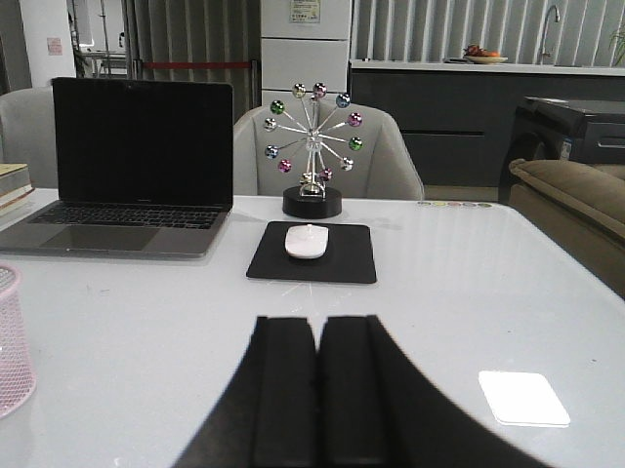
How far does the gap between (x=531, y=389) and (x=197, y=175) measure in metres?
0.607

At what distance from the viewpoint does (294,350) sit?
101 mm

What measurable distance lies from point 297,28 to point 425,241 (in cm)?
288.4

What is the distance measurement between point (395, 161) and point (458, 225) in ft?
0.815

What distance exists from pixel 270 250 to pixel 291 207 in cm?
16.5

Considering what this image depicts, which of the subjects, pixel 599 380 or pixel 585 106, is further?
pixel 585 106

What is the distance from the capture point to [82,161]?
0.831 m

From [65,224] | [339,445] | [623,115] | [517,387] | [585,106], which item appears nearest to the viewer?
[339,445]

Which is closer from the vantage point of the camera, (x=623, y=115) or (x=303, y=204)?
(x=303, y=204)

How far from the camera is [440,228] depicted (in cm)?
78.8

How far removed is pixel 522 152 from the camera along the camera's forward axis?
2.094 meters

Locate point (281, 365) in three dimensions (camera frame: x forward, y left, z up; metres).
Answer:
(0.096, 0.005, -0.028)

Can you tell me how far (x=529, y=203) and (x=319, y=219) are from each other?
1.062 m

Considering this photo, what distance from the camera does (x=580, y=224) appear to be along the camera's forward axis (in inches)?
51.73

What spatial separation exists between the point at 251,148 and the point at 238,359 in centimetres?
68.9

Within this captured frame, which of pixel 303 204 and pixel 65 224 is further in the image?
pixel 303 204

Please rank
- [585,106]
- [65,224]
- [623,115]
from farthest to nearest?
[585,106] → [623,115] → [65,224]

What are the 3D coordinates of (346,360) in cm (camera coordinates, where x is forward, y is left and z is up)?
(10.0, -0.8, -2.9)

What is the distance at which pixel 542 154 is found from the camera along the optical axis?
77.61 inches

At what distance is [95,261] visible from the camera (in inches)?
24.80

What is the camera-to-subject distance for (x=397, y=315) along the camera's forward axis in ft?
1.724

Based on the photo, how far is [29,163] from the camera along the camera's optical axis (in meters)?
1.199

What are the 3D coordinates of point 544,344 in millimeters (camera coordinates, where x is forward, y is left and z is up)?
(482, -234, -121)
